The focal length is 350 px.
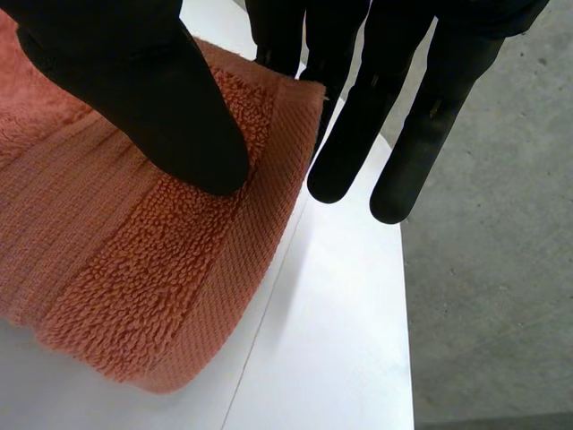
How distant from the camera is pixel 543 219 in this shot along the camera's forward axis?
0.66m

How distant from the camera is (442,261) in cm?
76.6

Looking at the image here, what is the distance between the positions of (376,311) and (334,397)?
93 millimetres

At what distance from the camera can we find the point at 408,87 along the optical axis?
0.59 metres

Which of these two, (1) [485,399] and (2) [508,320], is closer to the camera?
(2) [508,320]

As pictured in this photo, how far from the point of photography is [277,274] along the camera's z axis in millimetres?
237

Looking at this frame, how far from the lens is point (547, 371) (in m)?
0.86

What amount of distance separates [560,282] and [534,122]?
1.195ft

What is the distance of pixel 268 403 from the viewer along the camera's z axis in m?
0.18

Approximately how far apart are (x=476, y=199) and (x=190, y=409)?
670mm

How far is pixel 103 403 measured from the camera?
5.32 inches

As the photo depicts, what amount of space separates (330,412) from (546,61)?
0.60 m

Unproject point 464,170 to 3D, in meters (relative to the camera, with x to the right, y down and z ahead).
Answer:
(0.334, -0.077, 0.648)

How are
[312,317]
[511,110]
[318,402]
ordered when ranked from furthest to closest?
[511,110] → [312,317] → [318,402]

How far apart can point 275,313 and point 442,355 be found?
2.907ft

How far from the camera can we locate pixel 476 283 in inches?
30.49

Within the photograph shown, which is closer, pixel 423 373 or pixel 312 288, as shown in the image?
pixel 312 288

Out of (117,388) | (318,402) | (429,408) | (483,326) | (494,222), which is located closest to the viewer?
(117,388)

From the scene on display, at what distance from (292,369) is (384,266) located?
0.17 m

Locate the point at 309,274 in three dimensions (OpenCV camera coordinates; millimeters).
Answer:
(19, 46, 258)

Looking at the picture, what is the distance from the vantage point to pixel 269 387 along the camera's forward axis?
183mm

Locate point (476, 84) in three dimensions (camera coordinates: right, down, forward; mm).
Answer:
(314, -207, 569)

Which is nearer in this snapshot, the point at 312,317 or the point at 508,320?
the point at 312,317
